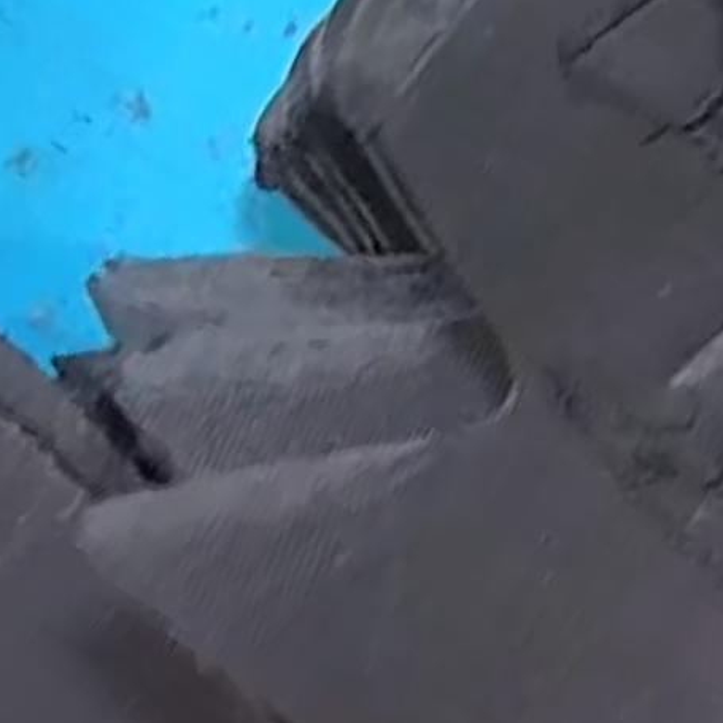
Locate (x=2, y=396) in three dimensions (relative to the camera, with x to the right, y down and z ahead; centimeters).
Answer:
(-5.9, 0.6, 21.3)

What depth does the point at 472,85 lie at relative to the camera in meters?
0.168

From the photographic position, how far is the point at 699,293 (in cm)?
17.7

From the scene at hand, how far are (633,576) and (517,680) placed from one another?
22 millimetres

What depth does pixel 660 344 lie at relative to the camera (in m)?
0.176

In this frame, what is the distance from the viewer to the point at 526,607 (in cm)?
17.1

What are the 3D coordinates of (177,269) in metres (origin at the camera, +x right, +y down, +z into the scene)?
(-0.029, -0.014, 0.202)

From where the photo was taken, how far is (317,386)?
17.8cm

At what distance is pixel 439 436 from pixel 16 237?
133 mm

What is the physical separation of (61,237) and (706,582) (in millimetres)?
157

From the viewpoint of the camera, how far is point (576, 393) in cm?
17.4

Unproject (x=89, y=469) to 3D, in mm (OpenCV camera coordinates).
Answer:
(-43, 17, 207)

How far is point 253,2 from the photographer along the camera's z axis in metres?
0.288

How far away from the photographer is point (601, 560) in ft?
0.566

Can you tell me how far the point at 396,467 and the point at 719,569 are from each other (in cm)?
4.7

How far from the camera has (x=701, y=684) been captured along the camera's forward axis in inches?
6.78
